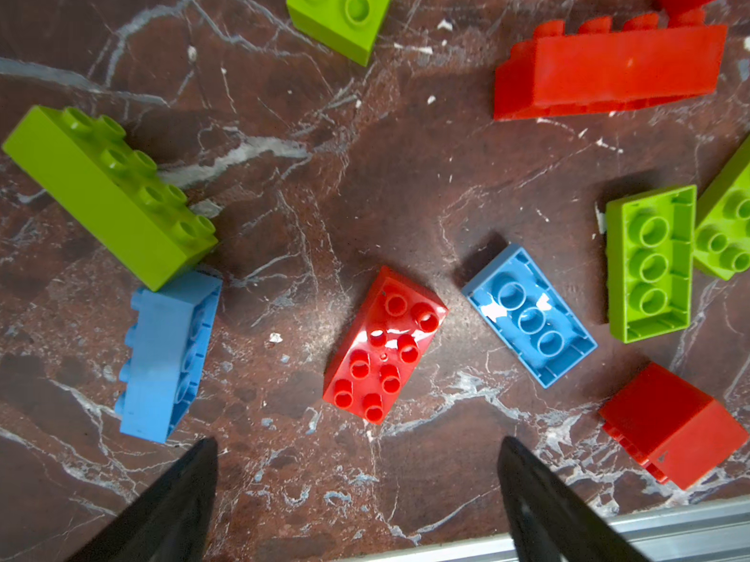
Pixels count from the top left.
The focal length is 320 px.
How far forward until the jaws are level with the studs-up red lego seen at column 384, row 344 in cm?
roughly 5.1cm

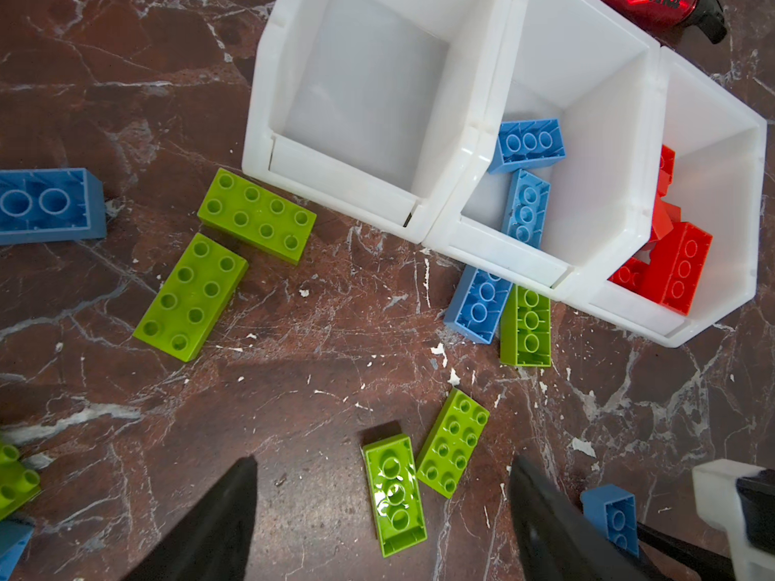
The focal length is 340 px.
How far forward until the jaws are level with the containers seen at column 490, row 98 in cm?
roughly 16.0cm

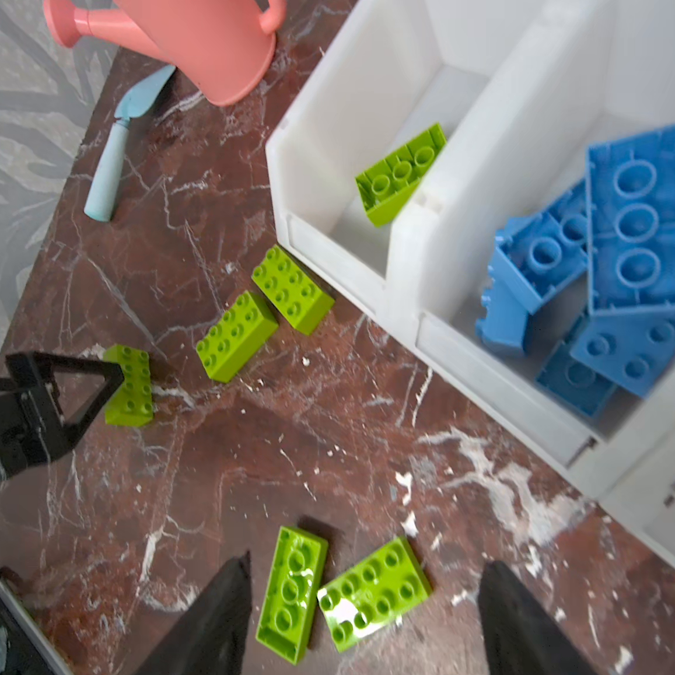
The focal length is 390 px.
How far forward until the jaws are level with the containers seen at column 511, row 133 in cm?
roughly 13.5cm

